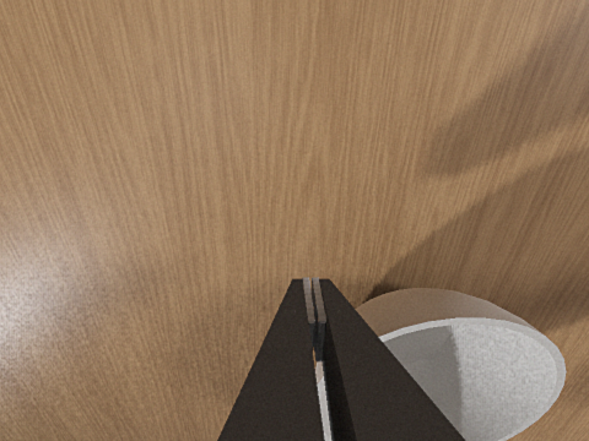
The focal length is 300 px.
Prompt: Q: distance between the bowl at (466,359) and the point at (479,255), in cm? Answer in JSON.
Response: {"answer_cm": 5.6}

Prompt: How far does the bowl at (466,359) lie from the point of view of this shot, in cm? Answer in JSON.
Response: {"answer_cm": 15.3}

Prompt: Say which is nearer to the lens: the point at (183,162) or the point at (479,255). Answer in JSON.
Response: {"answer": "point at (183,162)"}

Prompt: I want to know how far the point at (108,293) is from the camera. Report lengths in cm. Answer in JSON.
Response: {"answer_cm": 13.5}

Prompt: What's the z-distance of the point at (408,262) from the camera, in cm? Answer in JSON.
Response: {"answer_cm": 13.7}

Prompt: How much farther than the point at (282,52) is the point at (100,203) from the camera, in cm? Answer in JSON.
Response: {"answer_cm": 2.0}

